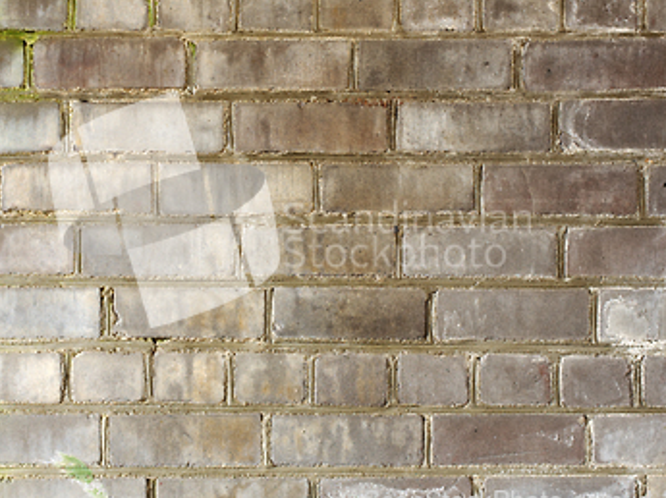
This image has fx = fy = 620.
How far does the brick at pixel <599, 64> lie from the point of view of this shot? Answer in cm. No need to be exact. 88 cm
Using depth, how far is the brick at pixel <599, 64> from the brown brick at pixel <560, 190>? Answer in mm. 189 mm
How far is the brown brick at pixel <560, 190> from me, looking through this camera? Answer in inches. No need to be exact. 35 in
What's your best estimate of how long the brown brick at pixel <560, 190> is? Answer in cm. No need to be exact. 22 cm
